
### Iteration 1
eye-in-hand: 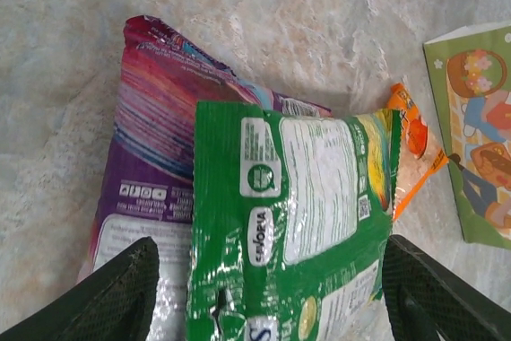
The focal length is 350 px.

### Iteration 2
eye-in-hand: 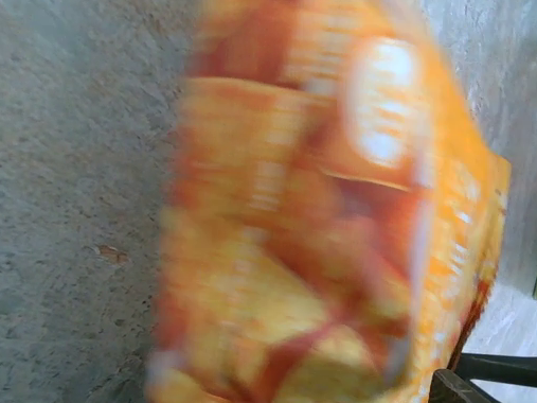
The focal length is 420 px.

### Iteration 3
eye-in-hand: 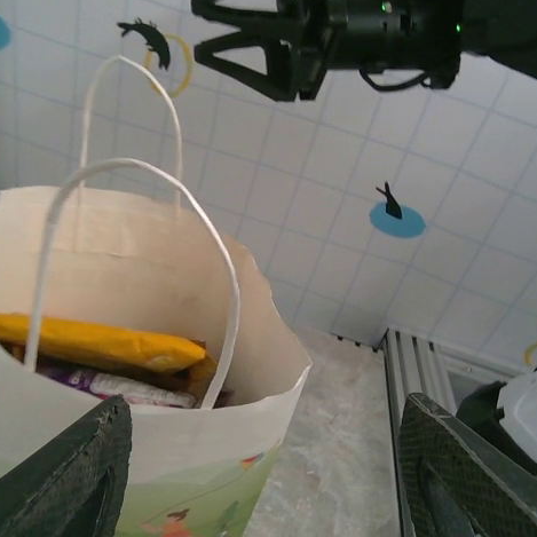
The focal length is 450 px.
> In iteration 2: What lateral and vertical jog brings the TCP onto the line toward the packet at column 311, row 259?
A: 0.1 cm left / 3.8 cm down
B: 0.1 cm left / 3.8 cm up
B
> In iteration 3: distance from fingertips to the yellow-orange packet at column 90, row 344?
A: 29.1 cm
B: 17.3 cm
B
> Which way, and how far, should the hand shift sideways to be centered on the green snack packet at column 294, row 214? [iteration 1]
0.9 cm right.
